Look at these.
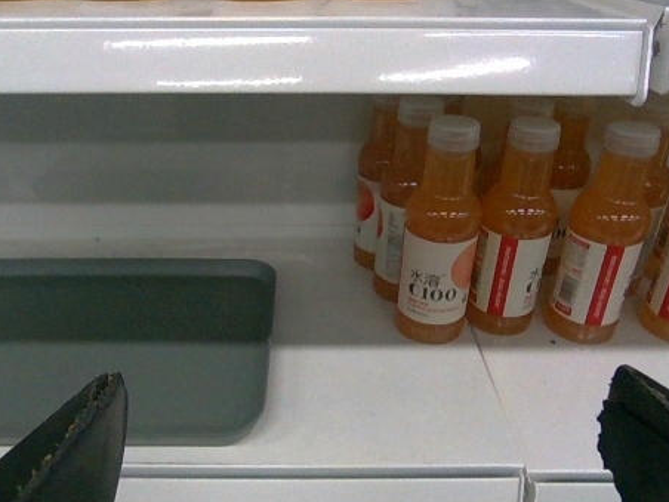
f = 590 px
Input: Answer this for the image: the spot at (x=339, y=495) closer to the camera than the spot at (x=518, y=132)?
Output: Yes.
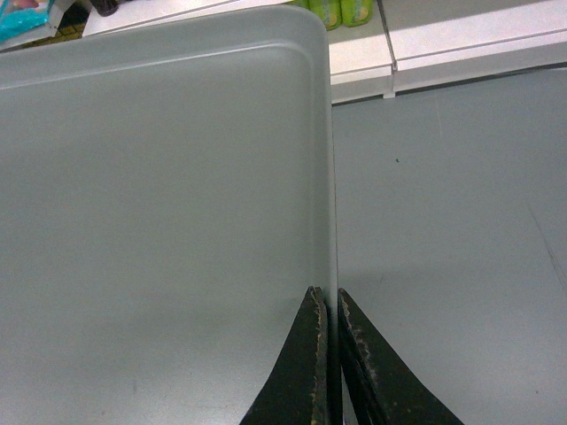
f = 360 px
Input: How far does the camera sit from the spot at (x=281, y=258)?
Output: Maybe 117 mm.
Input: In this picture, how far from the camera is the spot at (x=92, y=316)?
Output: About 118 mm from the camera.
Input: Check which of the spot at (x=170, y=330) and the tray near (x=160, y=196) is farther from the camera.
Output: The tray near (x=160, y=196), I'd say.
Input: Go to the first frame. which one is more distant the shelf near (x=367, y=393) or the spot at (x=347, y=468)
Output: It's the shelf near (x=367, y=393).
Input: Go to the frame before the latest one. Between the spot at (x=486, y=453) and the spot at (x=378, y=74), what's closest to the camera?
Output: The spot at (x=378, y=74) sits closer.
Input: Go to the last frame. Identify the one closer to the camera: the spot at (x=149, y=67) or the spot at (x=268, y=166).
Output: Closer: the spot at (x=268, y=166)
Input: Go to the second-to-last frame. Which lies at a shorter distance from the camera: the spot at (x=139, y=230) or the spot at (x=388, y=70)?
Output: I'd say the spot at (x=388, y=70).
